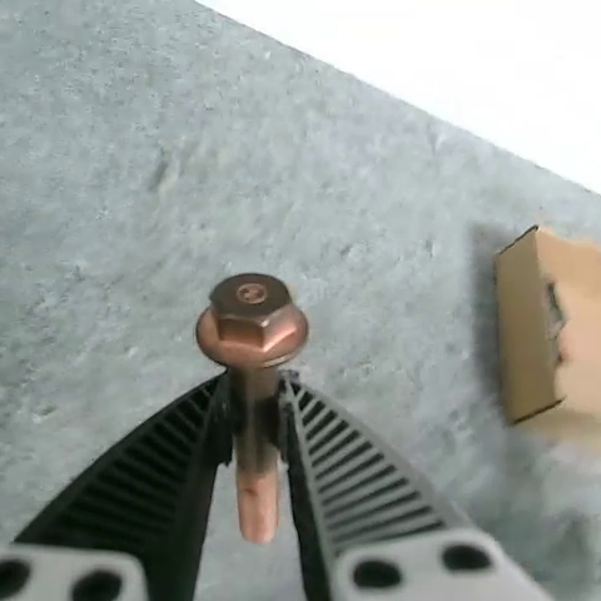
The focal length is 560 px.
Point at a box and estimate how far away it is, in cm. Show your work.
Location: (587, 316)
Opposite edges: (585, 242), (585, 445)
Apparent size = 445 - 242 = 203 px
Physical size ~ 15.2 cm
Distance = focal length * physical size / apparent size = 560 * 15.2 / 203 = 41.9 cm
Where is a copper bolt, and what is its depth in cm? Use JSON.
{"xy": [253, 328], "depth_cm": 10.8}
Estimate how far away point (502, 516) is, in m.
0.35
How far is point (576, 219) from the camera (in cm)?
50.0
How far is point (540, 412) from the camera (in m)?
0.37
